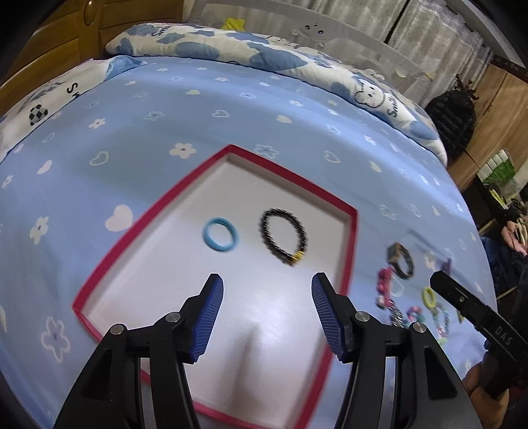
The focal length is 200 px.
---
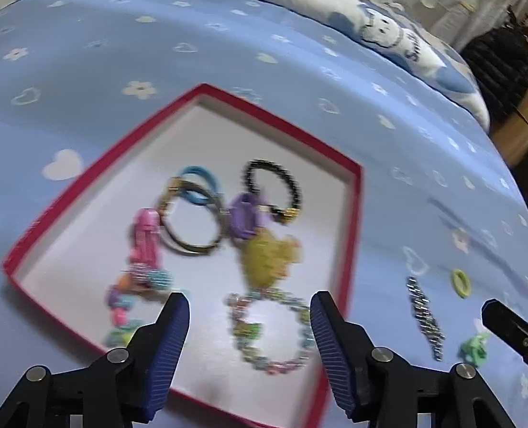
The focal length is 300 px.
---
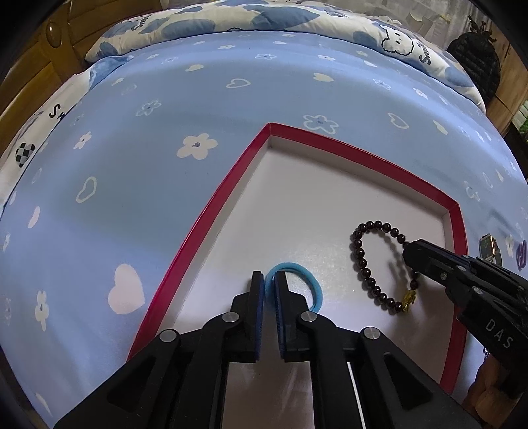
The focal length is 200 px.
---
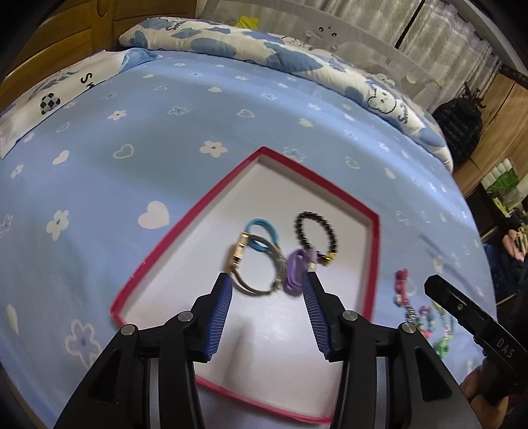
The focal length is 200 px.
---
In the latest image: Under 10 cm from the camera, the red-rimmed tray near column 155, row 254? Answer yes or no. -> no
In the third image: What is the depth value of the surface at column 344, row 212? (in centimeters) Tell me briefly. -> Depth: 15.7 cm.
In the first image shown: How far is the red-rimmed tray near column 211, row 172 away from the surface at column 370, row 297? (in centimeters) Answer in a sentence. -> My estimate is 26.7 cm.
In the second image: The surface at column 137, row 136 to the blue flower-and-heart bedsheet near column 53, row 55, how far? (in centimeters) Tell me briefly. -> 26.6 cm or so.
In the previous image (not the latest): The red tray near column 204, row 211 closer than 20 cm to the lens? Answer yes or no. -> yes
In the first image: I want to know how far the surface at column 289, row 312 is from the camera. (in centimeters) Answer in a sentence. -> I'd estimate 18.9 cm.
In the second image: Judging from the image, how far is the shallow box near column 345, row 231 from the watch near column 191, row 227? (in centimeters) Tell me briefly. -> Close to 14.8 cm.
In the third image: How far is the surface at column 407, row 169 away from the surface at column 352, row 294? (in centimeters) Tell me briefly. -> Around 16.1 cm.
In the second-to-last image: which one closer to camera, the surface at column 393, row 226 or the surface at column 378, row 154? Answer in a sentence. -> It looks like the surface at column 393, row 226 is nearer.
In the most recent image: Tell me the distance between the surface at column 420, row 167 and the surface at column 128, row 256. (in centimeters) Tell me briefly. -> About 87.4 cm, straight-line.
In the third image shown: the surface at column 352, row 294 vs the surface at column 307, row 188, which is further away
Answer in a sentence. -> My answer is the surface at column 307, row 188.
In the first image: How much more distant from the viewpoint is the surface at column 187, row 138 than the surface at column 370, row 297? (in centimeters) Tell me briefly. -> Around 8.1 cm deeper.
